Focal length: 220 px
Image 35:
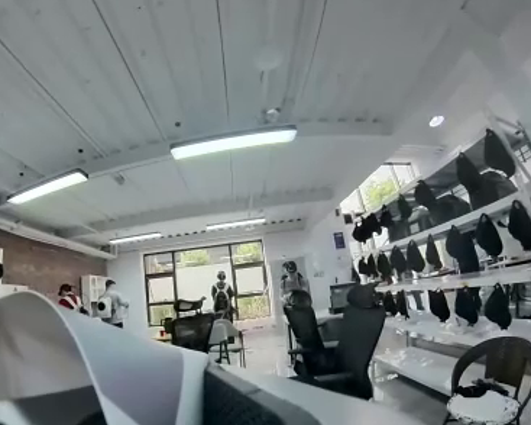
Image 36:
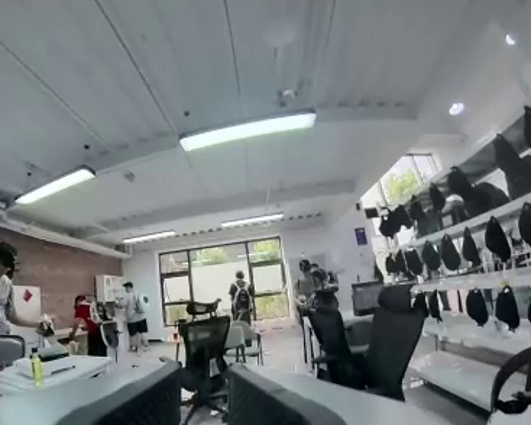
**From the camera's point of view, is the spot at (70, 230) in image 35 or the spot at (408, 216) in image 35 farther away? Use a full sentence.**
Between the spot at (408, 216) in image 35 and the spot at (70, 230) in image 35, the greater distance from the camera belongs to the spot at (70, 230) in image 35.

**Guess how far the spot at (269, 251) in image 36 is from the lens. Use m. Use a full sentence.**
The distance from the camera to the spot at (269, 251) in image 36 comes out to 5.15m.

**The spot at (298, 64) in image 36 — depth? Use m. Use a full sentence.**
The estimated depth of the spot at (298, 64) in image 36 from the camera is 1.75m.

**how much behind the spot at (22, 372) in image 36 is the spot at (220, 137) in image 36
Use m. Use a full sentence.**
Seen from the camera, the spot at (220, 137) in image 36 lies further off than the spot at (22, 372) in image 36 by about 1.32m.

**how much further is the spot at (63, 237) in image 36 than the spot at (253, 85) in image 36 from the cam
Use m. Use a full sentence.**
The depth gap between the spot at (253, 85) in image 36 and the farther spot at (63, 237) in image 36 is 1.12m.

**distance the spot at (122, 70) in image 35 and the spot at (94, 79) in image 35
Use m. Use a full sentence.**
The spot at (94, 79) in image 35 lies at a distance from the spot at (122, 70) in image 35 of about 0.24m.

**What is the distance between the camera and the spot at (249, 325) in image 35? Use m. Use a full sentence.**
The spot at (249, 325) in image 35 lies at roughly 4.76m from the camera.

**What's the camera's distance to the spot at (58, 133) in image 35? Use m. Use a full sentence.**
Along the camera's viewing axis, the spot at (58, 133) in image 35 is 1.56m out.

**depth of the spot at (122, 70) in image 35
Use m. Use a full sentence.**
The depth at the spot at (122, 70) in image 35 is 1.36m.

